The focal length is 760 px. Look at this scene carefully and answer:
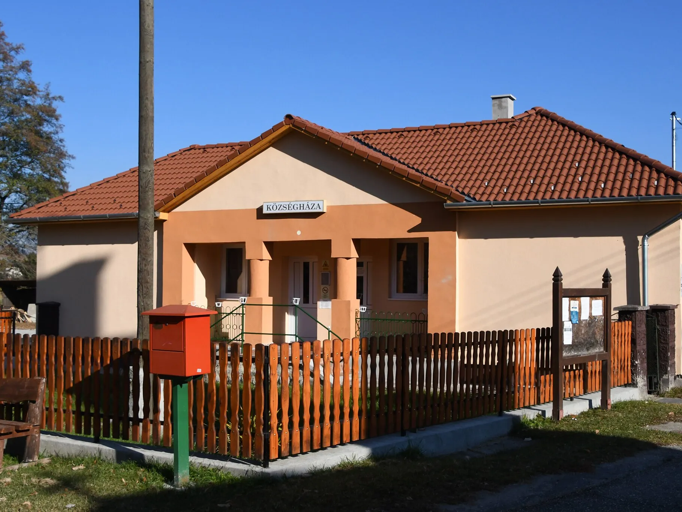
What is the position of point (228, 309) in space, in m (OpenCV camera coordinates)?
(-2.75, 1.30, 18.70)

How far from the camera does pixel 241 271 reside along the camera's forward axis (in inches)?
771

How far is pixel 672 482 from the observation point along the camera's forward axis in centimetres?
687

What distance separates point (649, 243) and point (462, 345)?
21.3 ft

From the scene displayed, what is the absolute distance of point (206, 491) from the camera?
6298mm

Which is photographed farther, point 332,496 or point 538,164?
point 538,164

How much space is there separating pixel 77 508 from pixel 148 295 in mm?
4134

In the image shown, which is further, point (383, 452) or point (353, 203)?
point (353, 203)

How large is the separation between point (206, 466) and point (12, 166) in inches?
1694

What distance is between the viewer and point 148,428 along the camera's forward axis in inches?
302

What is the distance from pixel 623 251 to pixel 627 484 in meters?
7.96

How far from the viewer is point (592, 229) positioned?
46.8ft

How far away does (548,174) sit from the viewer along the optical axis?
15.4 m

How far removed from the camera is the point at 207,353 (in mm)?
6733

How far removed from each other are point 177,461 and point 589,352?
6.38 metres

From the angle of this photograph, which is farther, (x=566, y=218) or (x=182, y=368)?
(x=566, y=218)

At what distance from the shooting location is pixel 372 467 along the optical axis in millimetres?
7062

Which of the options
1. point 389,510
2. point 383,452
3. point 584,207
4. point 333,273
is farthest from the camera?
point 333,273

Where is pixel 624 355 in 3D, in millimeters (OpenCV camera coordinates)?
(4722, 1648, 12616)

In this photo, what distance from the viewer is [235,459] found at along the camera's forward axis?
273 inches

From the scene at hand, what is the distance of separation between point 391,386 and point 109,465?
2.88 meters

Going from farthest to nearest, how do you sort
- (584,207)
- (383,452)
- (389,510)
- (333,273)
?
(333,273)
(584,207)
(383,452)
(389,510)

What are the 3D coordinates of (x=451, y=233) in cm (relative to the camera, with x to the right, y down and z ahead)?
(222, -45, 1522)
